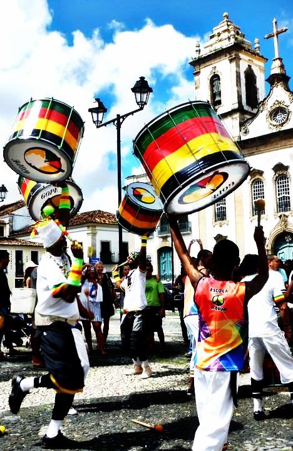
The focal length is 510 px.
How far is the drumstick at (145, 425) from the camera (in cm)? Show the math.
Edge pixels: (131, 421), (163, 428)
True span ~ 31.2 cm
Apparent span = sqrt((163 - 131)**2 + (428 - 421)**2) = 33 px
Depth = focal length * true span / apparent span = 510 * 31.2 / 33 = 482.2 cm
